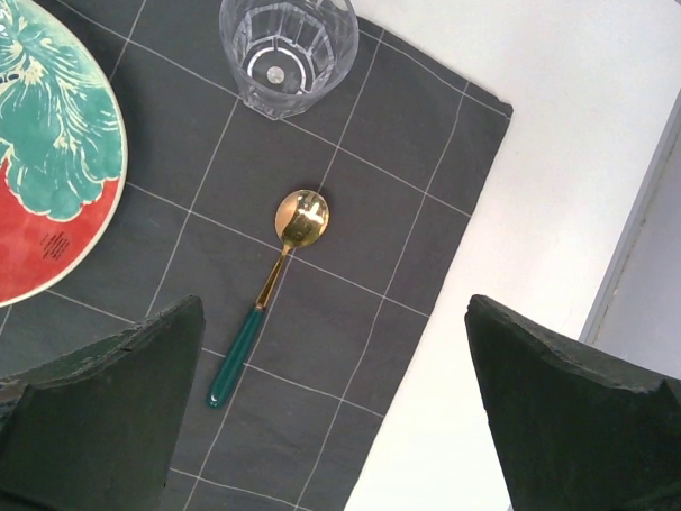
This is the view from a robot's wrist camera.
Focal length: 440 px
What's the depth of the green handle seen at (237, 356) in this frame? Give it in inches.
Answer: around 13.6 inches
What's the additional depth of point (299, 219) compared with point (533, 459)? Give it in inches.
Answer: around 9.2 inches
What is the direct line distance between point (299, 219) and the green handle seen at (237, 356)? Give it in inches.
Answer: around 4.7 inches
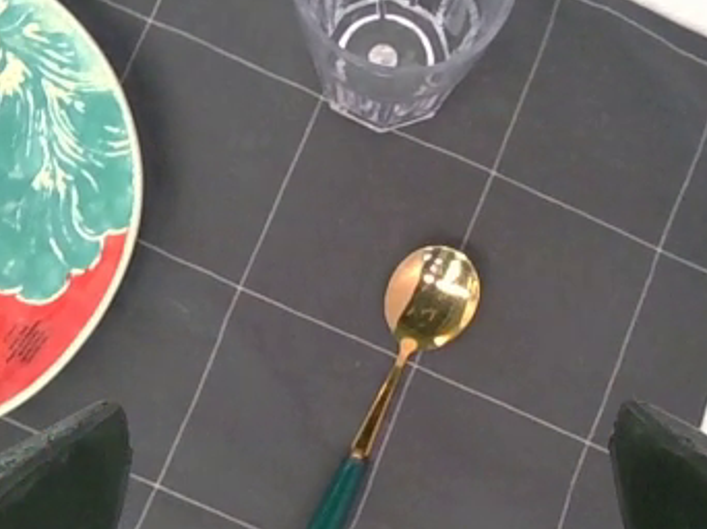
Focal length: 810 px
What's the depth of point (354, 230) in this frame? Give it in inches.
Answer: around 14.7 inches
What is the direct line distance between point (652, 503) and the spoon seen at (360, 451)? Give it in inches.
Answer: around 9.3 inches
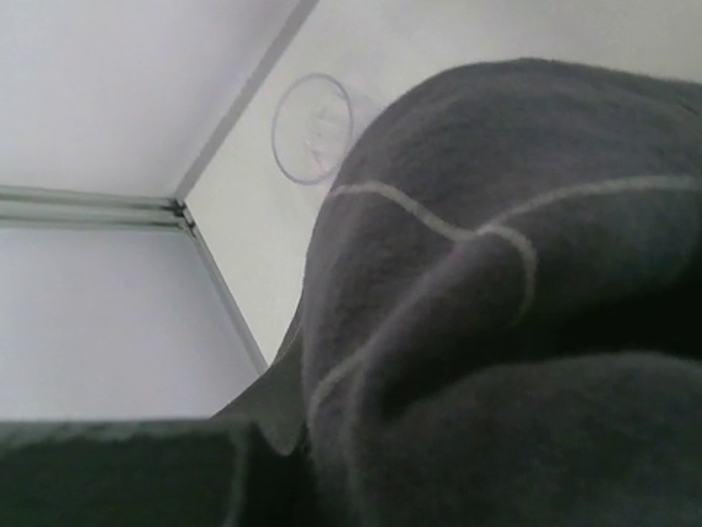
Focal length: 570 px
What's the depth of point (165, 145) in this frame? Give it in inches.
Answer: around 25.3 inches
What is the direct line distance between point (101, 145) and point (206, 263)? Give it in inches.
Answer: around 7.2 inches
